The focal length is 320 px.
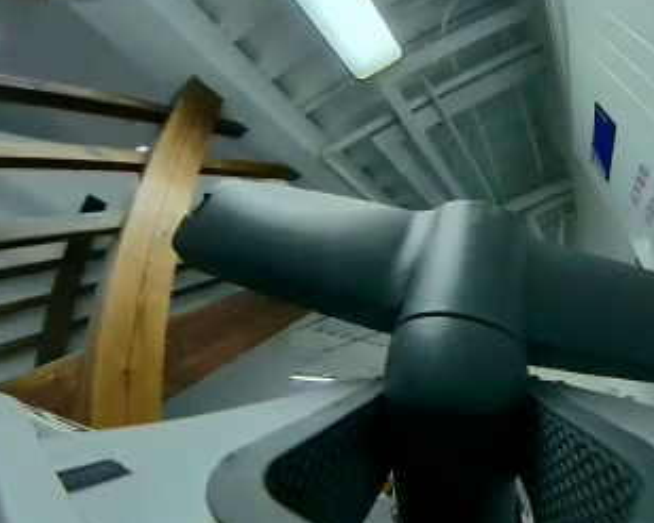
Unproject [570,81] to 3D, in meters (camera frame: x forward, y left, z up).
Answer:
(0.748, -0.764, 0.609)

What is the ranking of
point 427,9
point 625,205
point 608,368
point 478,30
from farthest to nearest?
point 427,9, point 478,30, point 625,205, point 608,368

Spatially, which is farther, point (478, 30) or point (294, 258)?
point (478, 30)

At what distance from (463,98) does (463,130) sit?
14.01 inches

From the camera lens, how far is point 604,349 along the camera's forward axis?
7.8cm

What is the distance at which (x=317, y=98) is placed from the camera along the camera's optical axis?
59.22 inches

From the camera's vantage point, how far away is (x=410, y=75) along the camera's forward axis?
1.155 m

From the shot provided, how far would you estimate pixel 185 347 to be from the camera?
0.986 meters

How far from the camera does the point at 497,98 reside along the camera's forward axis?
1369 millimetres

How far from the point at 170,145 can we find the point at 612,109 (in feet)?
4.252

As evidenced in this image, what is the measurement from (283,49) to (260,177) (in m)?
0.562

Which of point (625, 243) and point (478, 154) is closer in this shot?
point (625, 243)

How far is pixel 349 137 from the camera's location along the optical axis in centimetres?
141.5

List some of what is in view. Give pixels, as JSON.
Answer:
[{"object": "nozzle", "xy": [459, 273]}]

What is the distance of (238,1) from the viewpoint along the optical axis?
111.4 cm

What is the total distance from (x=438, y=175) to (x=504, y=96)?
56.4 centimetres

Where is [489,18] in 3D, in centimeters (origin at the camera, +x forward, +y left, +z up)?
(84.3, -50.4, 87.3)

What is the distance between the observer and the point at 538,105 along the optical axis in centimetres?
129.4
